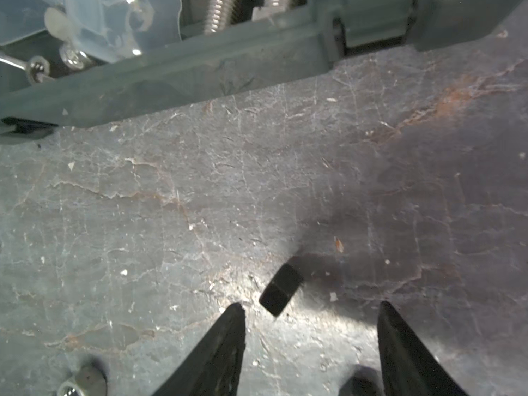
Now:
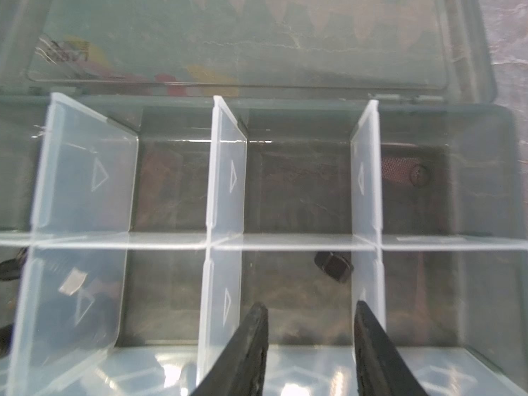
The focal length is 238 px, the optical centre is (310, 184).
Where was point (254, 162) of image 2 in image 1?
out of view
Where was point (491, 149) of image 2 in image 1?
out of view
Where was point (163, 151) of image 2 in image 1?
out of view
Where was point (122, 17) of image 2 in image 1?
out of view
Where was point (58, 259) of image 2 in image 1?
out of view
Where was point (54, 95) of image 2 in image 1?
out of view
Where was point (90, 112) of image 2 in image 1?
out of view
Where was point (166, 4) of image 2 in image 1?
out of view
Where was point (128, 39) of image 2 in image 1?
out of view
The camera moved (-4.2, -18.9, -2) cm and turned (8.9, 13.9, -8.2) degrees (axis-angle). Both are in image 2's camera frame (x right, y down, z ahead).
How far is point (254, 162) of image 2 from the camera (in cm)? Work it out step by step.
Match in image 1: out of view, so can't triangulate
Estimated depth ≈ 16.0 cm
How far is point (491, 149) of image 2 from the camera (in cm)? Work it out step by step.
Match in image 1: out of view, so can't triangulate
Estimated depth ≈ 13.1 cm
